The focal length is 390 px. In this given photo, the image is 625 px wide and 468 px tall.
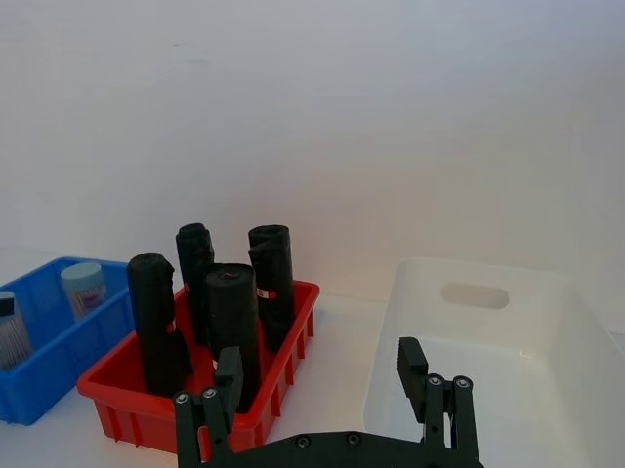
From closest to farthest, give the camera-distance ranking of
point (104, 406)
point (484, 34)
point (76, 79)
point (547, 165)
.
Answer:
point (104, 406), point (484, 34), point (547, 165), point (76, 79)

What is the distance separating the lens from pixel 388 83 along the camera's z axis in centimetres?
48.6

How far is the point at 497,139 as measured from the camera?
0.47 metres

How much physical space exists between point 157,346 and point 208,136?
12.91 inches

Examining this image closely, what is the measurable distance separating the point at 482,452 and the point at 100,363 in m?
0.38

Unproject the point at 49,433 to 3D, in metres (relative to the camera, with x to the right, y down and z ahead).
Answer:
(-0.261, 0.199, 0.380)

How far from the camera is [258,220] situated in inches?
24.02

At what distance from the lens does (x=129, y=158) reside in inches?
24.99

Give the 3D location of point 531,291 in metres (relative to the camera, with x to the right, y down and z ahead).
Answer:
(0.257, 0.066, 0.444)

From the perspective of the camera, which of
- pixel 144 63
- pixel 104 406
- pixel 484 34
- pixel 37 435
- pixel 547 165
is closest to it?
pixel 104 406

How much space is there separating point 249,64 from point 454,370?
0.47m

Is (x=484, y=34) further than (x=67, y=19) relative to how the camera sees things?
No

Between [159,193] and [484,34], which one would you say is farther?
[159,193]

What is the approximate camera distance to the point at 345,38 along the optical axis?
48.1cm

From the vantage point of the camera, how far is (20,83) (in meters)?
0.64

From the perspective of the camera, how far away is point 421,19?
17.75 inches

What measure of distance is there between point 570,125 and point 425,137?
16.4 centimetres

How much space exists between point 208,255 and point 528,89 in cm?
42.5

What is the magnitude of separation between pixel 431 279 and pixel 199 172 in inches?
15.08

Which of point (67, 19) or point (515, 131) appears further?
point (67, 19)

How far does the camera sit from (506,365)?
452mm

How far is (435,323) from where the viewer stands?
496 millimetres

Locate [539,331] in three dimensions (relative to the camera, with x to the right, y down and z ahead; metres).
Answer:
(0.268, 0.115, 0.448)
